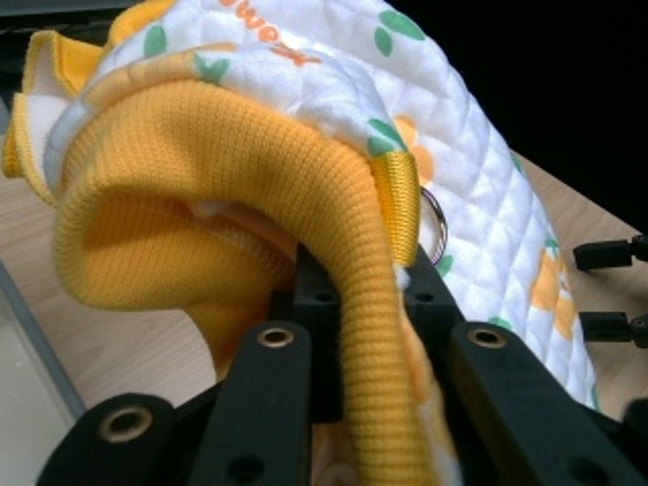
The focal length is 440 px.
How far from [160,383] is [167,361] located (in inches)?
0.57

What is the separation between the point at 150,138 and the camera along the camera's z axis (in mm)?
82

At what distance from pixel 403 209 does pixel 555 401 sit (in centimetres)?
4.3

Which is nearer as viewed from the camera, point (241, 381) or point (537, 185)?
point (241, 381)

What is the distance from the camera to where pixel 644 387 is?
0.318 metres

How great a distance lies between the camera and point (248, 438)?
5.2 centimetres

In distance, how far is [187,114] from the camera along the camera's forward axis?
0.083 m

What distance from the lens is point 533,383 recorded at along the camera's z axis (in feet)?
0.201

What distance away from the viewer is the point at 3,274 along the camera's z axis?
0.185m

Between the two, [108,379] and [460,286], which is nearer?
[460,286]

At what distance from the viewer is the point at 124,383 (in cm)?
25.1

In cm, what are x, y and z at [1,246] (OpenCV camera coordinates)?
(-22.2, 0.2, 29.3)

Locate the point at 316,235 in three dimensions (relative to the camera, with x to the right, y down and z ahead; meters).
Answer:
(-0.001, -0.001, 0.086)

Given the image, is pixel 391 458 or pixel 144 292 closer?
pixel 391 458

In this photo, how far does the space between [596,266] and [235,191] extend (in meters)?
0.385

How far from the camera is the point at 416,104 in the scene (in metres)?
0.122

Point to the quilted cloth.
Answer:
[478,191]

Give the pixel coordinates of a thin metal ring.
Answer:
(434, 223)
